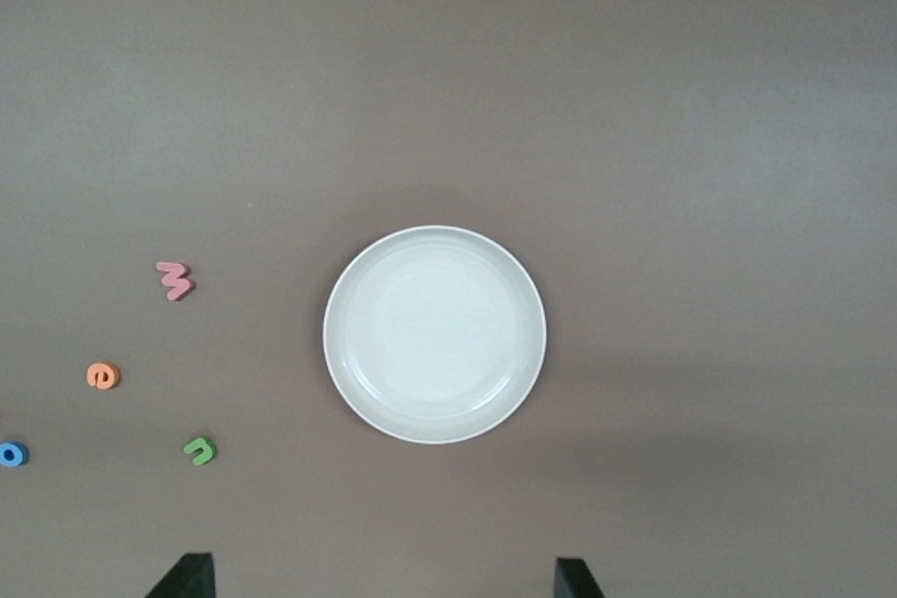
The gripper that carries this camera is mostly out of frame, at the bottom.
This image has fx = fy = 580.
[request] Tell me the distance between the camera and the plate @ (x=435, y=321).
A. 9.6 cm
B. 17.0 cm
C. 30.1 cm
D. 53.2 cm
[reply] D
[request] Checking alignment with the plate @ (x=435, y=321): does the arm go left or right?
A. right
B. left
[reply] A
